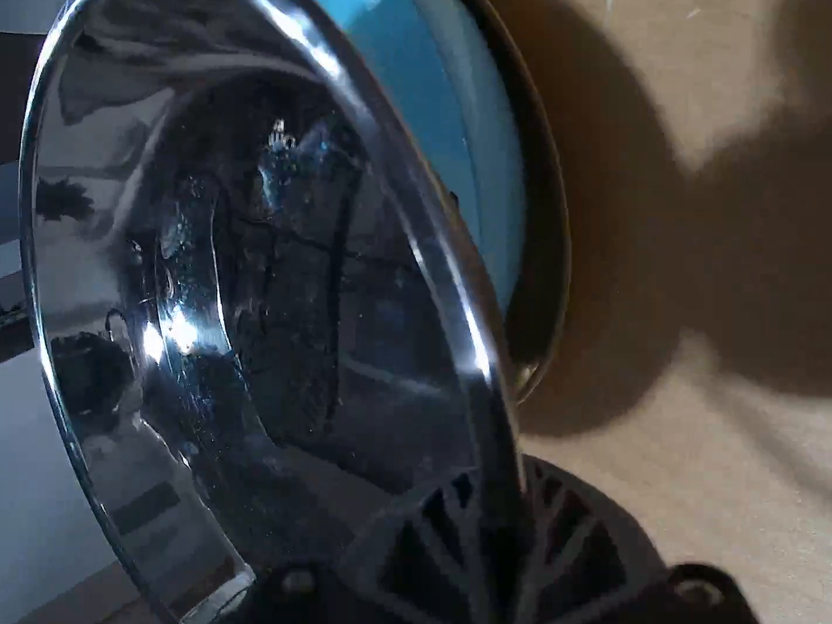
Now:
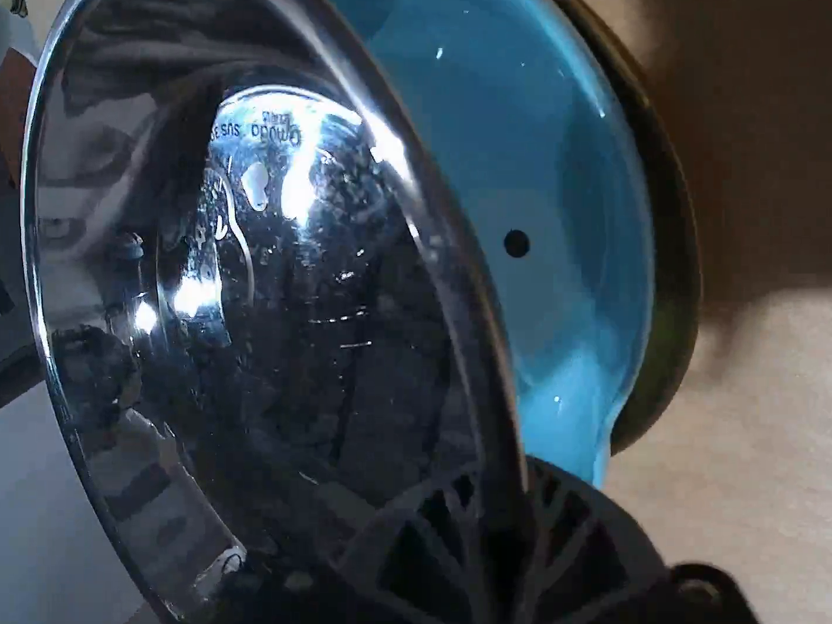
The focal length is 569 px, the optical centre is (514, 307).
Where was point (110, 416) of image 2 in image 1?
moved
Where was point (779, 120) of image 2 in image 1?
[645, 104]
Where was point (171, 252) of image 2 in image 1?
moved
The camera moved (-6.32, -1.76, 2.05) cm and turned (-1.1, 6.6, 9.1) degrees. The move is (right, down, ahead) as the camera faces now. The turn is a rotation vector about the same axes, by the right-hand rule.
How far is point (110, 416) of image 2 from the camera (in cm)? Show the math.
Same point in image 1: it moved, so can't triangulate
Estimated depth ≈ 19.8 cm
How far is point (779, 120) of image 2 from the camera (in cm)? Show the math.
Same point in image 1: (645, 104)
Lens distortion: too large to triangulate
Estimated depth ≈ 15.1 cm
